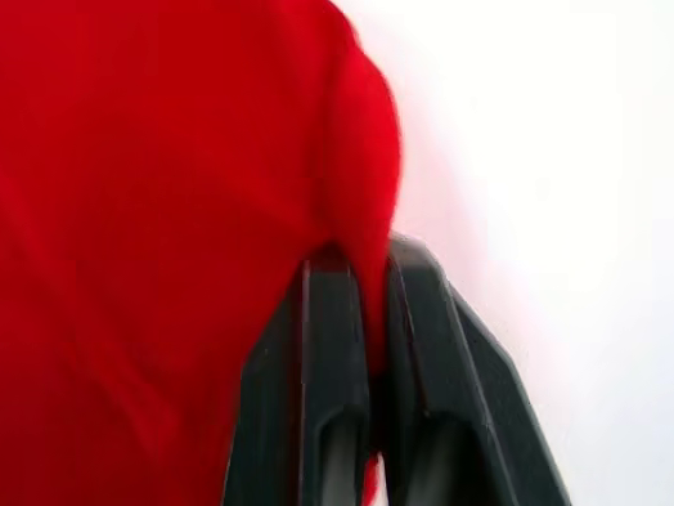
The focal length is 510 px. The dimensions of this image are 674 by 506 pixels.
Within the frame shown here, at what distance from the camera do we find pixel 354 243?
0.248 feet

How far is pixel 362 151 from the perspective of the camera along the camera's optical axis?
0.278ft

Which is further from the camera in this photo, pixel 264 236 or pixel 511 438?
pixel 264 236

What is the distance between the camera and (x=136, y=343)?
9.6 centimetres

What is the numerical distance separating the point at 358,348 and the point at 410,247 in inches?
0.78

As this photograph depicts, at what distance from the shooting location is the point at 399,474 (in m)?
0.06

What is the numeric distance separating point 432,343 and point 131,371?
2.40 inches

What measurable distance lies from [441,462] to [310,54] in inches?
2.91

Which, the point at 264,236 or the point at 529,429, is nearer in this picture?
the point at 529,429

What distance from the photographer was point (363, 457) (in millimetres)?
61

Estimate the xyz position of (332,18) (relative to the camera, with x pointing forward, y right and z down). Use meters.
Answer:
(0.097, -0.001, -0.046)

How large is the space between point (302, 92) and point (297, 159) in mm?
13

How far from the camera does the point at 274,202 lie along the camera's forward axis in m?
0.10

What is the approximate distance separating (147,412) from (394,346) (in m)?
0.05

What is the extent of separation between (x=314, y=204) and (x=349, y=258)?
0.80 inches

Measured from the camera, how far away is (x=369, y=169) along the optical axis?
84mm

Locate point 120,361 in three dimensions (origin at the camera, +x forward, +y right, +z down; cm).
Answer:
(9.5, -4.1, 2.1)

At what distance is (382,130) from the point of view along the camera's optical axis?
87 mm

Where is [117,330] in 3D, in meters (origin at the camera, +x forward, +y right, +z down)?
(0.097, -0.043, 0.015)

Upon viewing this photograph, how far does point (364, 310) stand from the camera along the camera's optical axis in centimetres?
6.9
